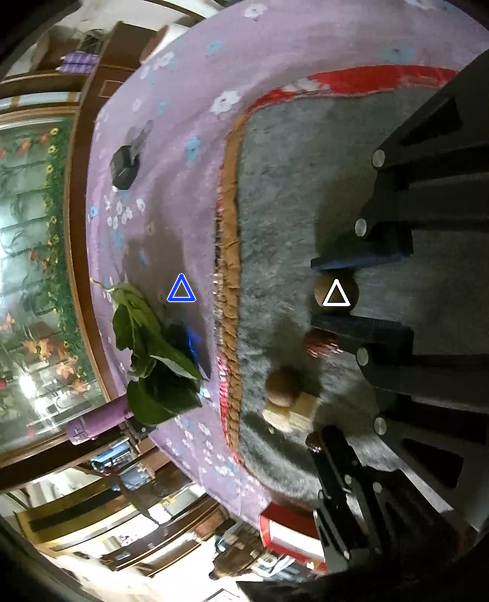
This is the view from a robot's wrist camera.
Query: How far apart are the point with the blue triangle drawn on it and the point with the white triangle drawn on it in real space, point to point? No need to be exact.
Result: 16 centimeters
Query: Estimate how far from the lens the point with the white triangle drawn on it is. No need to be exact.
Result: 11 centimeters
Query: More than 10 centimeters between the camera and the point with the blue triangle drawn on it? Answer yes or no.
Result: Yes
